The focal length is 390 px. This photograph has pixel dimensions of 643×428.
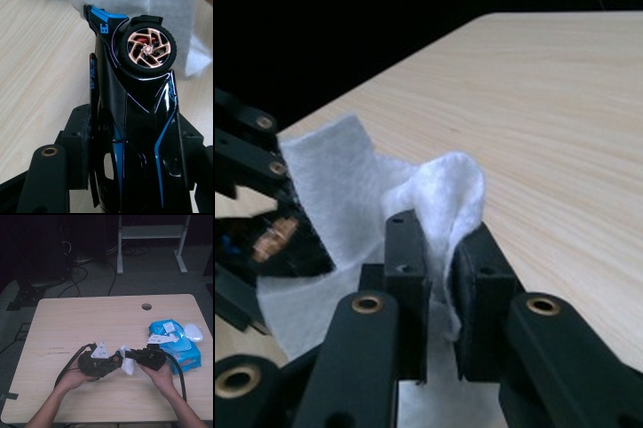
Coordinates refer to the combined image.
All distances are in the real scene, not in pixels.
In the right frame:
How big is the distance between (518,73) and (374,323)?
0.388m

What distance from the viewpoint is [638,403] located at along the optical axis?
0.049 meters

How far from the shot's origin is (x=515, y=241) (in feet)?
0.763

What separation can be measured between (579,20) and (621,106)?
213 millimetres

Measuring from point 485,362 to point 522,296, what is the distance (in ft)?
0.054

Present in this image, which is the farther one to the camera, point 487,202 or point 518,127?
point 518,127

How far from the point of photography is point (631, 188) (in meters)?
0.240

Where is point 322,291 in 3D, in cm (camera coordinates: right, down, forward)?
(-3.2, 2.4, 11.6)

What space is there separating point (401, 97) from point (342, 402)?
434 mm

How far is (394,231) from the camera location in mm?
91

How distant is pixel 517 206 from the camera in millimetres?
255

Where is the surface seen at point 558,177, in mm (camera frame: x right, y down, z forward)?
(84, -24, 264)

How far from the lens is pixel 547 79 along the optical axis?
375 millimetres

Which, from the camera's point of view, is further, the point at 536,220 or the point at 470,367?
the point at 536,220

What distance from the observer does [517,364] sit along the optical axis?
0.070 meters

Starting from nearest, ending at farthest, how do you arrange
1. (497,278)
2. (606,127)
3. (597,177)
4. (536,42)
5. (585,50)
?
1. (497,278)
2. (597,177)
3. (606,127)
4. (585,50)
5. (536,42)

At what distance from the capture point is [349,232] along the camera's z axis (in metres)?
0.111
